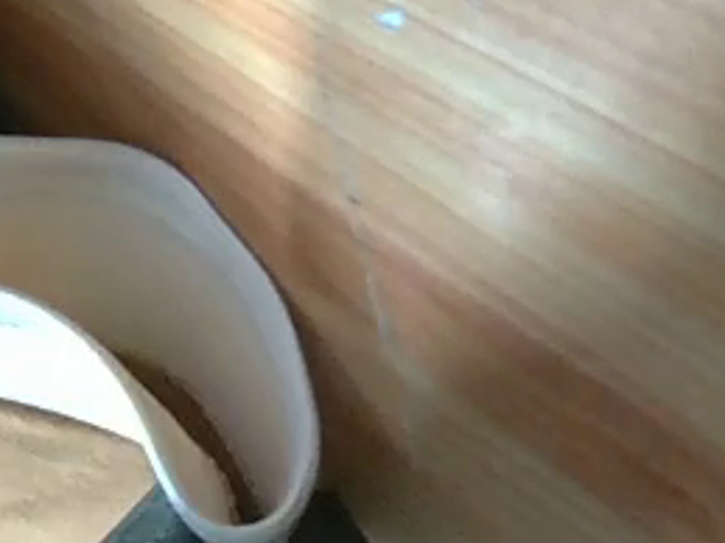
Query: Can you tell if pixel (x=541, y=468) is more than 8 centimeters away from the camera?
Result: yes
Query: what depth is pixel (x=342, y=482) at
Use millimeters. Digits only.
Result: 141
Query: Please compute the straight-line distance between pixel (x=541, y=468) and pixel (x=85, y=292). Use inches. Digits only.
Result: 2
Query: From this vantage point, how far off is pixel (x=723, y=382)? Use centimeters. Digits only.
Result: 9
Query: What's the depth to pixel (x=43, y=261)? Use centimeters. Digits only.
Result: 14
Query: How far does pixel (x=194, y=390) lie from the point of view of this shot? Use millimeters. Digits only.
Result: 134
